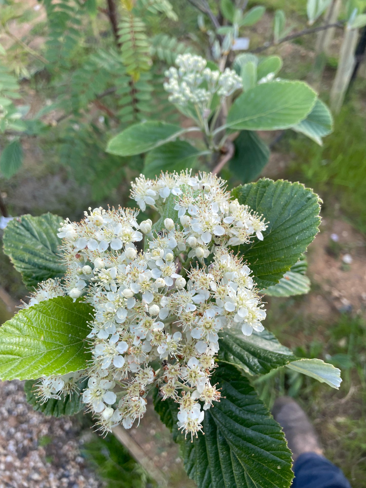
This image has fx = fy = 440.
**Camera-wise, the surface at 127,396 or the green leaf at pixel 281,227, which is closer?**
I'd say the surface at 127,396.

**Say the depth of the white flower cluster at pixel 161,296.**
Estimated at 21 centimeters.

**Straight-line distance, the white flower cluster at pixel 161,296 to the green leaf at pixel 281,227?**
My estimate is 8 centimeters.

**Distance of the surface at 196,298 from the lens?**
Roughly 20 centimeters.

